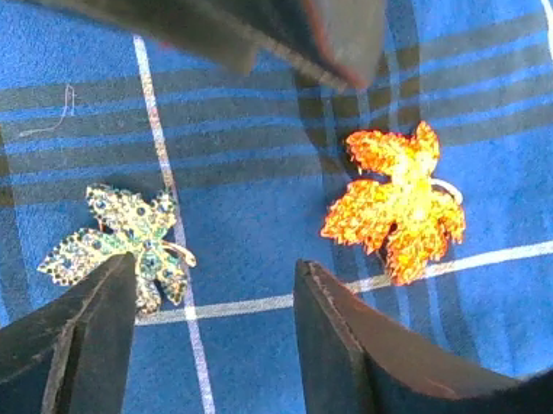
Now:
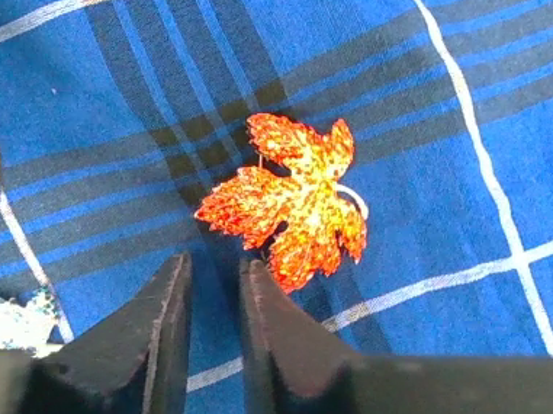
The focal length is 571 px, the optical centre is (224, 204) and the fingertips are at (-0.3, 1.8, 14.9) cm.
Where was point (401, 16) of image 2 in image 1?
[527, 14]
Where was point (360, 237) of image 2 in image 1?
[459, 220]
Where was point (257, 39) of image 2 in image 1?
[409, 6]
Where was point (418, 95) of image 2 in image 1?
[526, 87]
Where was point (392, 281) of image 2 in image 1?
[478, 246]
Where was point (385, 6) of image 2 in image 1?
[516, 2]
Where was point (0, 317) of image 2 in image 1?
[126, 208]
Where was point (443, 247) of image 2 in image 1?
[526, 222]
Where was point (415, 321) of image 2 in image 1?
[491, 283]
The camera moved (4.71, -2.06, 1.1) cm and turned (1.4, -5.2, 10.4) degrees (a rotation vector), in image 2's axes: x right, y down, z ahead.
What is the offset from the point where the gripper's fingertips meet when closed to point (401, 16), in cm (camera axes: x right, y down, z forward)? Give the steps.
Match in image 1: (527, 14)
Lens distortion: small
With the camera's turn undone = (527, 14) rotated by (-1.4, 5.2, -10.4) degrees = (553, -38)
Parallax in x = 553 - 401 = 152 px
Pixels from centre = 553 - 224 = 329 px
Depth = (focal length * move right - pixels from centre * move ahead) / parallax = (571 * 4.71 - 329 * 1.1) / 152 = (2689.41 - 361.9) / 152 = 2327.51 / 152 = 15.3 cm
Right of the camera = (x - centre x) * depth / focal length = (401 - 224) * 15.3 / 571 = 4.7 cm
Down from the camera = (y - centre y) * depth / focal length = (16 - 204) * 15.3 / 571 = -5.0 cm
From the fingertips = (right, down, depth) - fingertips = (4.7, -5.0, 15.3) - (-0.3, 1.8, 14.9) = (5.0, -6.8, 0.4) cm
If I closed now, would that point be between the fingertips? no
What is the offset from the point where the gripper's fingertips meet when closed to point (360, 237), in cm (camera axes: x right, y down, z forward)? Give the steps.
Match in image 1: (459, 220)
Lens distortion: small
With the camera's turn undone = (459, 220) rotated by (-1.4, 5.2, -10.4) degrees = (522, 186)
Parallax in x = 522 - 360 = 162 px
Pixels from centre = 522 - 224 = 298 px
Depth = (focal length * move right - pixels from centre * move ahead) / parallax = (571 * 4.71 - 298 * 1.1) / 162 = (2689.41 - 327.8) / 162 = 2361.61 / 162 = 14.6 cm
Right of the camera = (x - centre x) * depth / focal length = (360 - 224) * 14.6 / 571 = 3.5 cm
Down from the camera = (y - centre y) * depth / focal length = (237 - 204) * 14.6 / 571 = 0.8 cm
From the fingertips = (right, down, depth) - fingertips = (3.5, 0.8, 14.6) - (-0.3, 1.8, 14.9) = (3.8, -1.0, -0.3) cm
If I closed now, would that point be between the fingertips? maybe
